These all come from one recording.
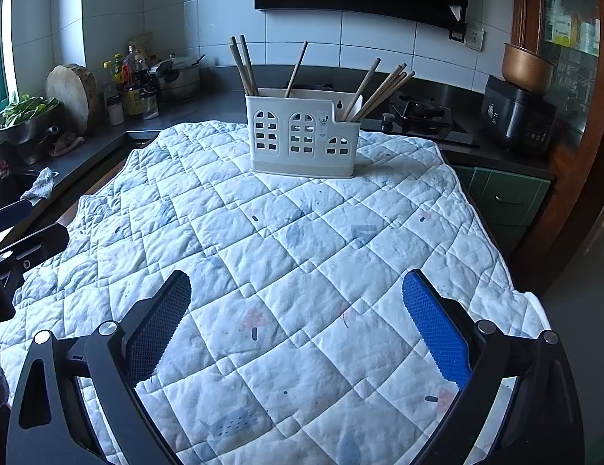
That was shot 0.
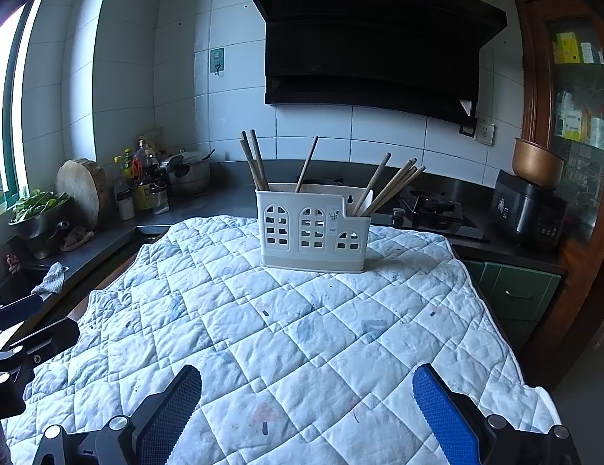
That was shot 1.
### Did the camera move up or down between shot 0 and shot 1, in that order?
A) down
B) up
B) up

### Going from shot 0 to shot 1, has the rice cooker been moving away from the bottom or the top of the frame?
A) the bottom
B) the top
B) the top

